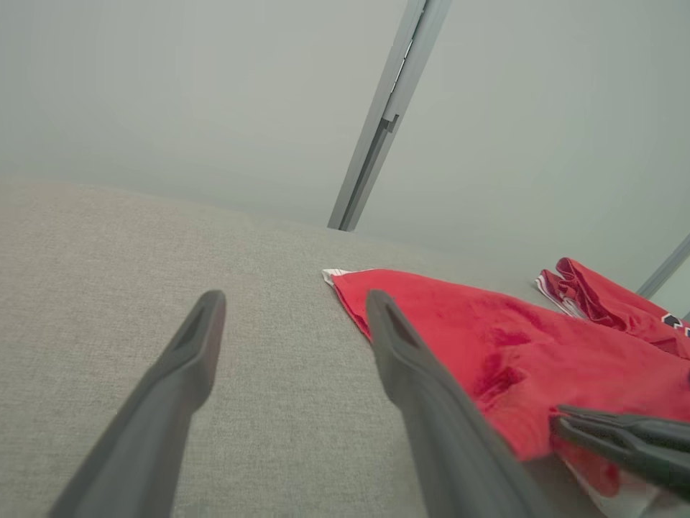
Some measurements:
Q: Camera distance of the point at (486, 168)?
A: Maybe 82.9 cm.
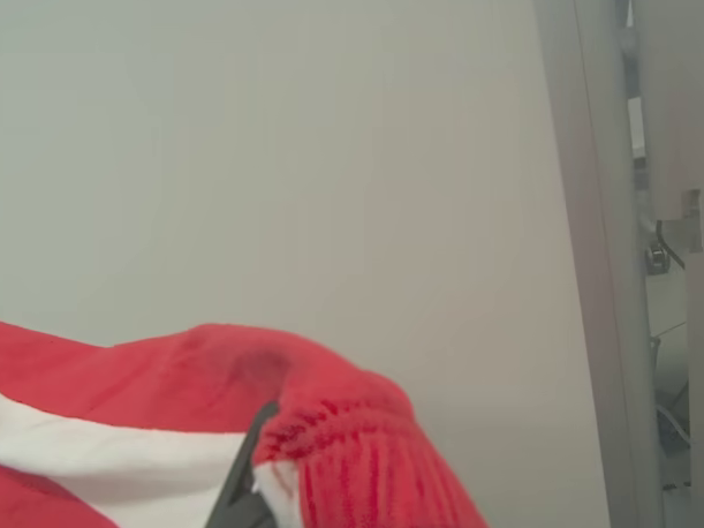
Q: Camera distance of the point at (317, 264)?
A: Maybe 46.6 cm.
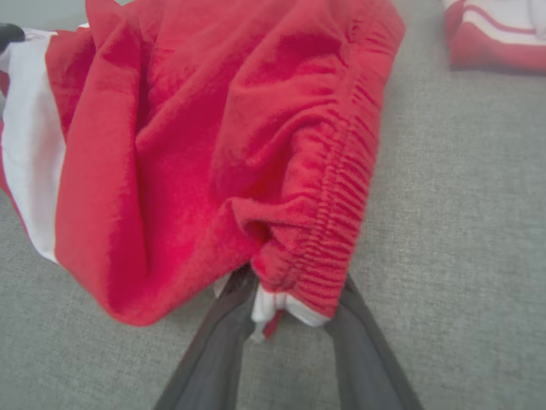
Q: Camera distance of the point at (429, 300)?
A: Maybe 8.4 cm.
